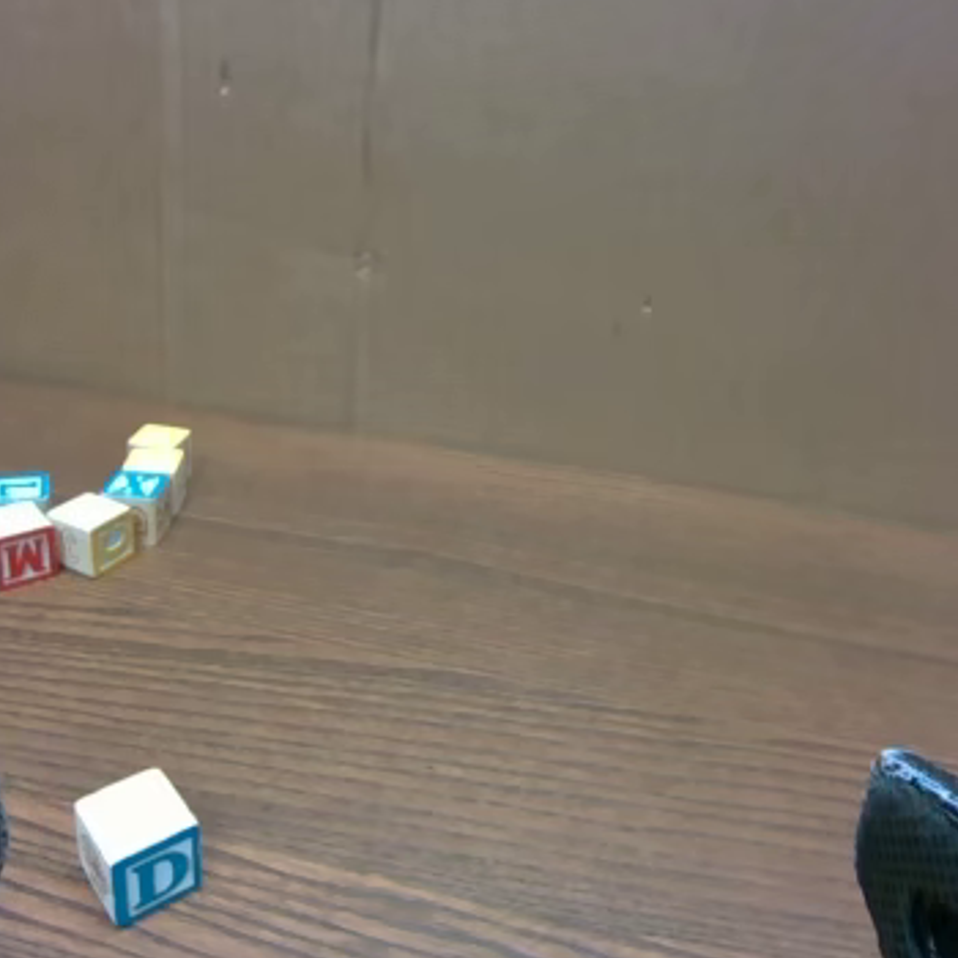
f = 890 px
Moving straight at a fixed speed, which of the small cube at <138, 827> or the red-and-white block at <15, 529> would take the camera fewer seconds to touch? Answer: the small cube
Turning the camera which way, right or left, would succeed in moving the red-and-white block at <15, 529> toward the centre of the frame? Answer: left
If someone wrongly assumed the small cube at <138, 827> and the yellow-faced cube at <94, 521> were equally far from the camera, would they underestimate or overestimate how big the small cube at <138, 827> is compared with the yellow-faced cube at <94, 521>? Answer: overestimate
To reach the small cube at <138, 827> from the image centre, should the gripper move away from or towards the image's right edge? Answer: away from
